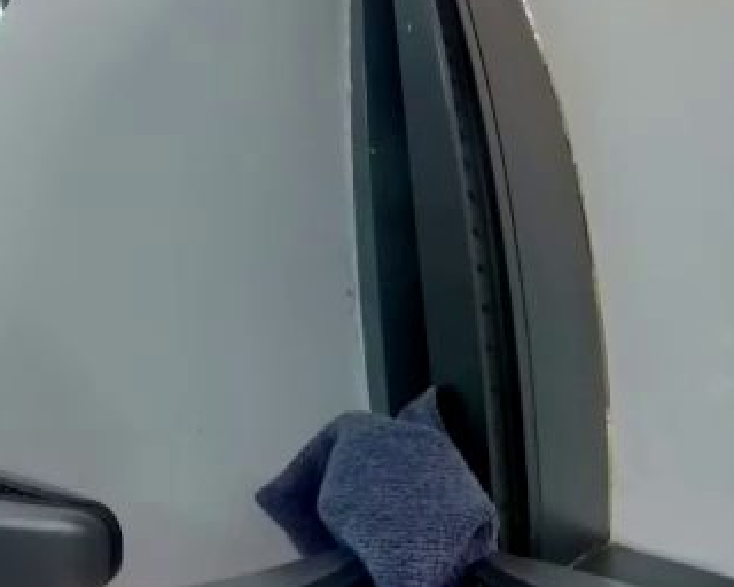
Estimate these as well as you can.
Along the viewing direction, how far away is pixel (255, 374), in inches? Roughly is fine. Pixel (255, 374) sits about 7 in away.
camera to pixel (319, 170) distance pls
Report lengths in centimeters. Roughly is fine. Roughly 23 cm from the viewpoint.
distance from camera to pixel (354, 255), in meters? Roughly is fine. About 0.22 m from the camera.
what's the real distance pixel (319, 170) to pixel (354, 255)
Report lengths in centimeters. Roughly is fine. About 6 cm, straight-line.
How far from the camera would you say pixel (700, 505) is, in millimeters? Roughly 89 mm.
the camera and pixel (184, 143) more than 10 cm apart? yes
